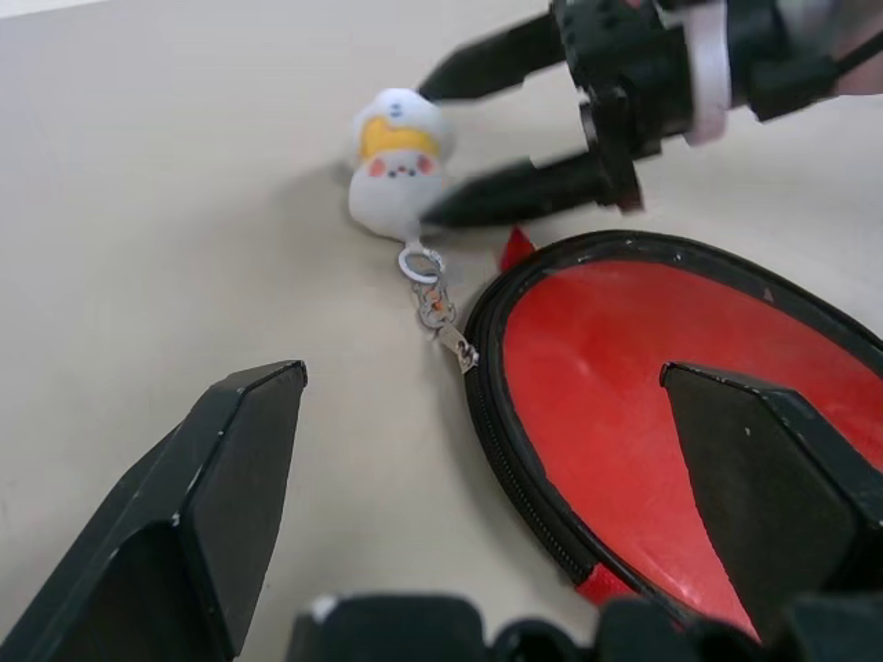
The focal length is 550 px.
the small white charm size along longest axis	7 centimeters
